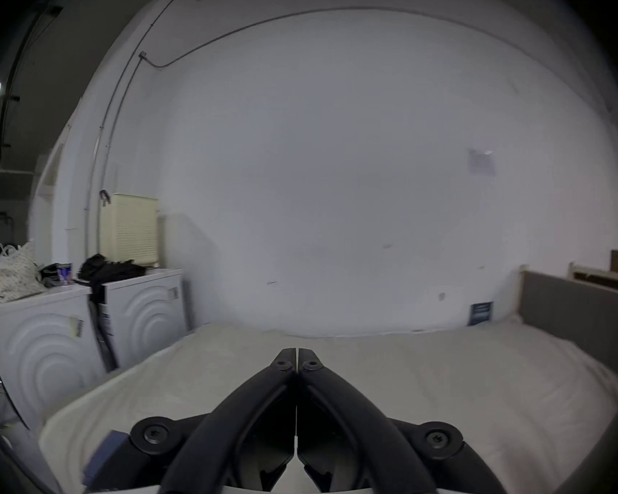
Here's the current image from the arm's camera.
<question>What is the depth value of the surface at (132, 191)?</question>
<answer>Maybe 139.9 cm.</answer>
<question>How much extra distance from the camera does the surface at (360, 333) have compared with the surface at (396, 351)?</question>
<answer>The surface at (360, 333) is farther by 29.1 cm.</answer>
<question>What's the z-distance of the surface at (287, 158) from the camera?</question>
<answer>The surface at (287, 158) sits about 113.7 cm away.</answer>
